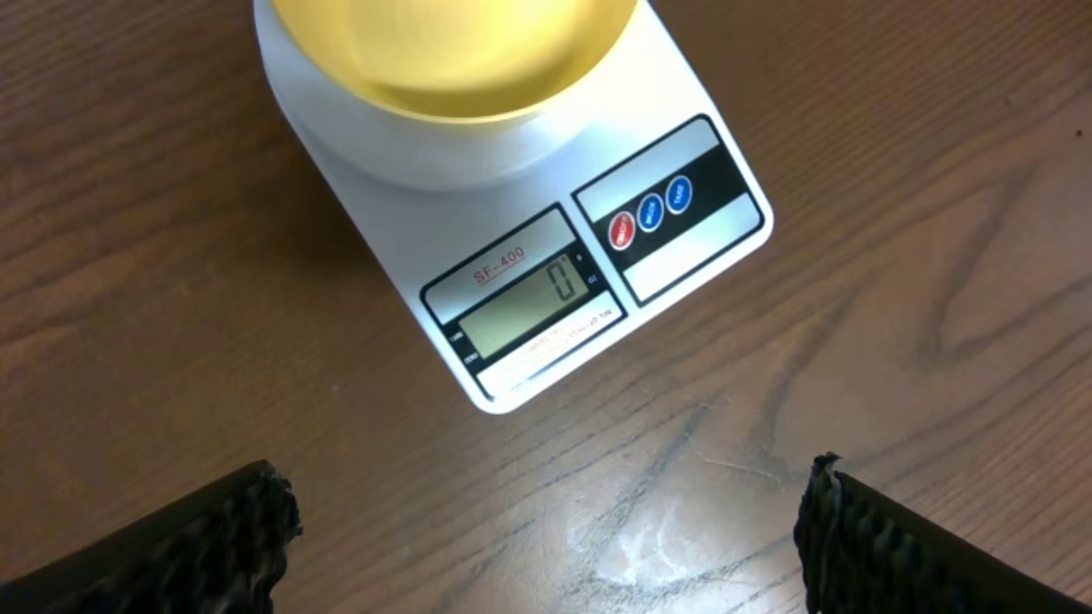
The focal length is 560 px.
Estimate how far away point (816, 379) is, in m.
0.254
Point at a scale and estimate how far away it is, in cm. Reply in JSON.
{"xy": [548, 224], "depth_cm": 22.4}
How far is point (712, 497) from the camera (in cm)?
24.9
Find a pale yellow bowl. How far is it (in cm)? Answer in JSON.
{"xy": [449, 60], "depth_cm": 20.2}
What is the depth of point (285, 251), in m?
0.237
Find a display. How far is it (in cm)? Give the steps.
Position in the image: (529, 304)
Endpoints: (471, 340), (577, 272)
Apparent span = √((577 - 471)² + (340 - 272)²) = 126 px
Actual span ≈ 5.1 cm
Depth = focal length × actual span / apparent span = 560 × 5.1 / 126 = 22.7 cm
